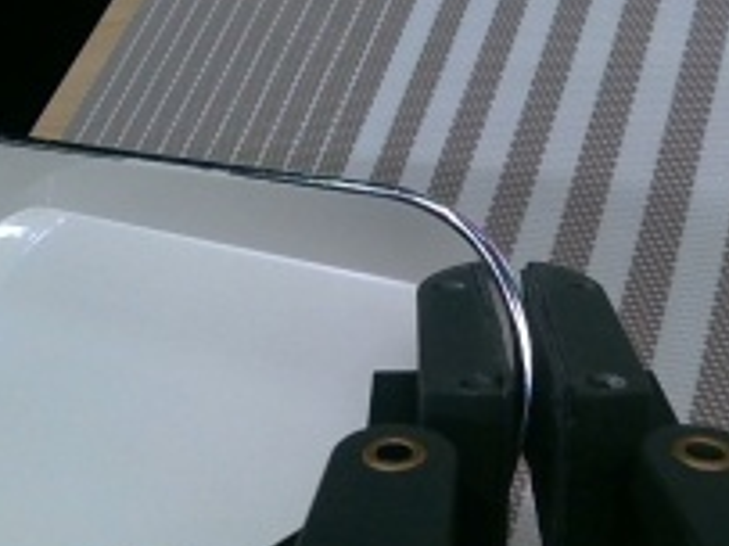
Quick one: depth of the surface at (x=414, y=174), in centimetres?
24.9 centimetres.
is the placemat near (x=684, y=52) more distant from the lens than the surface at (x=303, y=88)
No.
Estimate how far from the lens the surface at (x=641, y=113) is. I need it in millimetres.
222 millimetres.
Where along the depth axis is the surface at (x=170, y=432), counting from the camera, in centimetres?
14.3 centimetres.
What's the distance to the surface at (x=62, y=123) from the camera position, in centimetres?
35.4 centimetres.
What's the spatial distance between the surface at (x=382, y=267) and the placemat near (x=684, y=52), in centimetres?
14.7 centimetres.
